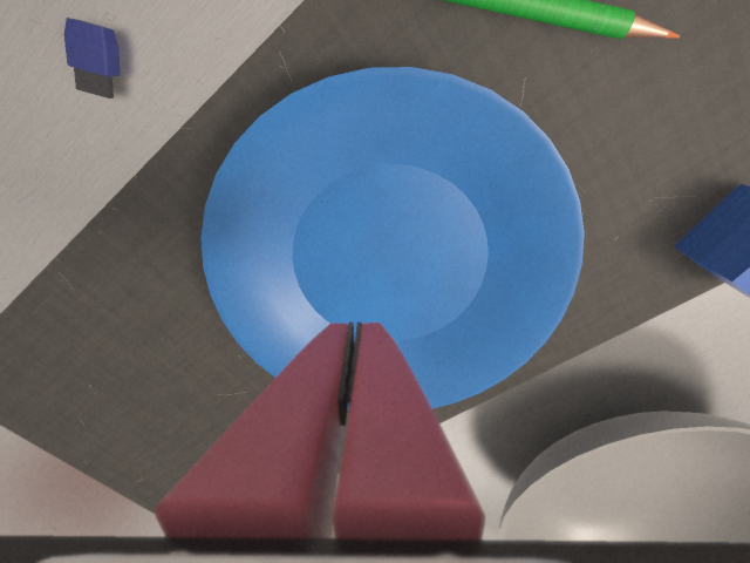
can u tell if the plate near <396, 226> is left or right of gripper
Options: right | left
right

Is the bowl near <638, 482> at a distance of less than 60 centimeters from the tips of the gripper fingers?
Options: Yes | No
Yes

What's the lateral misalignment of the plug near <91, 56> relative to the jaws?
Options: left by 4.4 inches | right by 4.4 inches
left by 4.4 inches

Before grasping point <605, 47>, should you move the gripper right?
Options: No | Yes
Yes

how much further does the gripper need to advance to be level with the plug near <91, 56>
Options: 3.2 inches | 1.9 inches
3.2 inches

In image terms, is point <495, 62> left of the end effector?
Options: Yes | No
No

